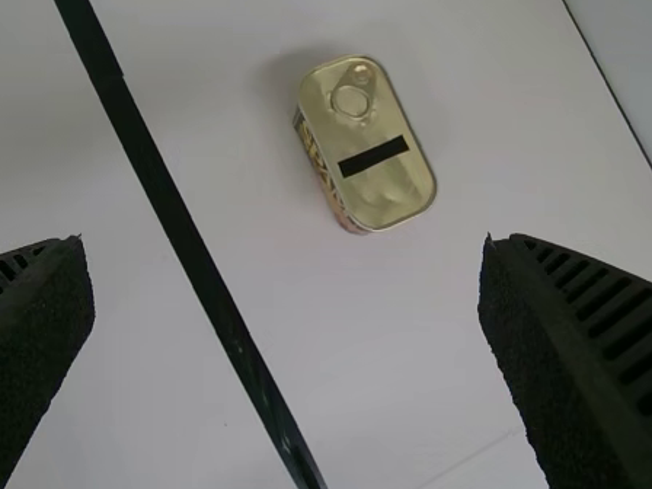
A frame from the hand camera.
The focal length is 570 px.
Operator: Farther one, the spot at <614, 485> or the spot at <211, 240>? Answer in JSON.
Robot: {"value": "spot at <211, 240>"}
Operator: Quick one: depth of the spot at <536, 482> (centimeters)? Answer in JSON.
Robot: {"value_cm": 37.2}
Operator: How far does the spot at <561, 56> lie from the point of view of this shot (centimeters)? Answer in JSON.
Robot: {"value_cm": 39.6}
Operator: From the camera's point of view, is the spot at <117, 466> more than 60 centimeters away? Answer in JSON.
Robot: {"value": false}
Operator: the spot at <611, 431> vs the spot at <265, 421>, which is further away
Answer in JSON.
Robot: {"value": "spot at <265, 421>"}
